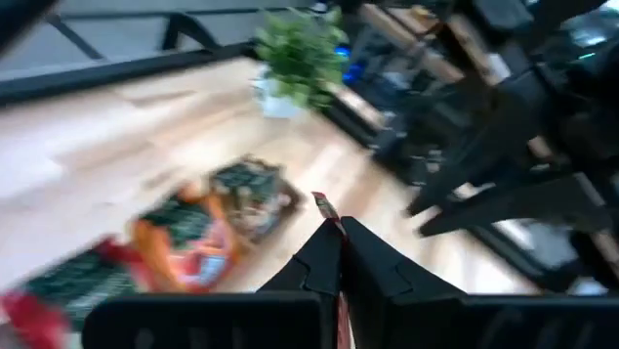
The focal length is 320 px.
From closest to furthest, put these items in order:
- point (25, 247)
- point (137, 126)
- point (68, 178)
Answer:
point (25, 247) < point (68, 178) < point (137, 126)

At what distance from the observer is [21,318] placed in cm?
16.9

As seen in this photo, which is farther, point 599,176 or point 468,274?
point 468,274

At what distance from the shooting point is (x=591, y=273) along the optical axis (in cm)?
18.2

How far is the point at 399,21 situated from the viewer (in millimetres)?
1840

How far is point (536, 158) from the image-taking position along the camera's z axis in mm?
161

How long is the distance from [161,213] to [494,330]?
24.4 cm

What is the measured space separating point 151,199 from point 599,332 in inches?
13.59

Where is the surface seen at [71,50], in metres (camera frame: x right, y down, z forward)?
(-1.196, -0.624, 1.594)

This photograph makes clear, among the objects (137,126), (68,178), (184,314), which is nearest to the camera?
(184,314)

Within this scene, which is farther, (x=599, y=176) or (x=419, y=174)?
(x=419, y=174)

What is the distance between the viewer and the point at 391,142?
616 mm

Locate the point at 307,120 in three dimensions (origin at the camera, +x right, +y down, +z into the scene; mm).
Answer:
(-4, -97, 578)

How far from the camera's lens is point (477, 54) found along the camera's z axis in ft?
0.553

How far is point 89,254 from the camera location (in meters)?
0.201

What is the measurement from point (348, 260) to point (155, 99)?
41.9cm

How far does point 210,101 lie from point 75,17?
6.325ft

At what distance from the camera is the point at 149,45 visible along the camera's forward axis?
1951mm

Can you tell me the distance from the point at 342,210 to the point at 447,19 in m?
0.316

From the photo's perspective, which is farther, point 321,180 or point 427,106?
point 427,106

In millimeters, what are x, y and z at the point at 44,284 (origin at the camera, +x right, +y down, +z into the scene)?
(-151, 63, 179)

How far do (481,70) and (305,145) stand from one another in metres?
0.365

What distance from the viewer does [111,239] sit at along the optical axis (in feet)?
0.699
